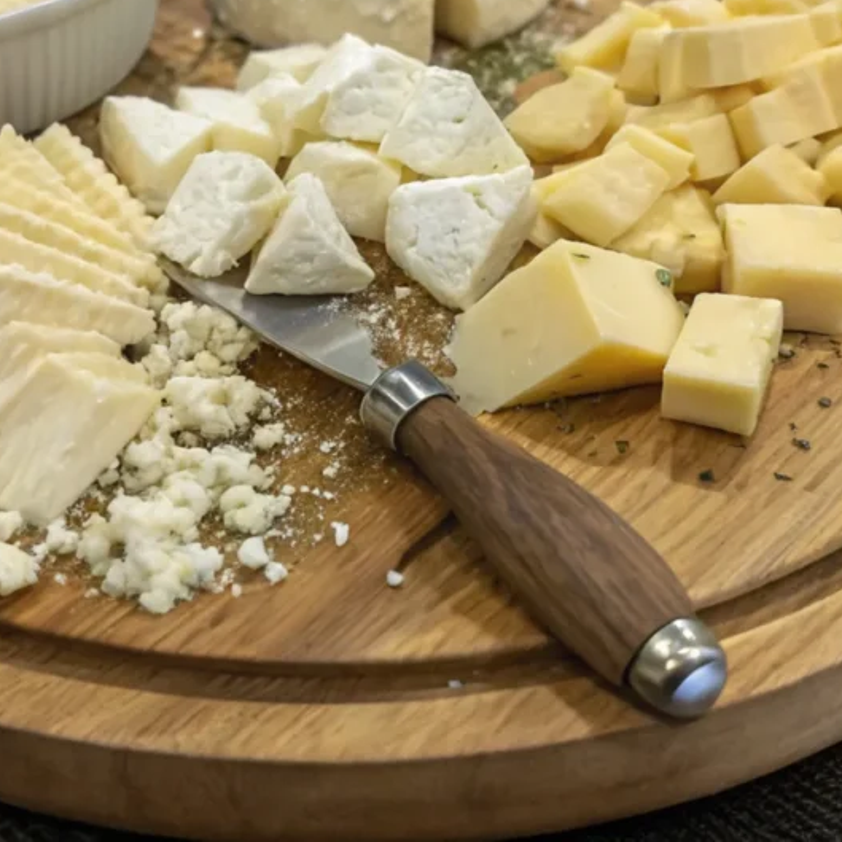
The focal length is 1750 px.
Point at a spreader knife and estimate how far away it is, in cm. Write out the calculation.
Pixel: (511, 511)
Edge pixels: (164, 261), (717, 693)
Size in pixels = √((717 − 164)² + (693 − 261)²) = 702 px
Real size ≈ 14.2 cm
Depth = focal length × real size ÷ size in pixels = 1750 × 14.2 ÷ 702 = 35.4 cm
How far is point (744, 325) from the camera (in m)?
0.401
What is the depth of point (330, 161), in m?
0.454
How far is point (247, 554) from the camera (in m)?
0.370
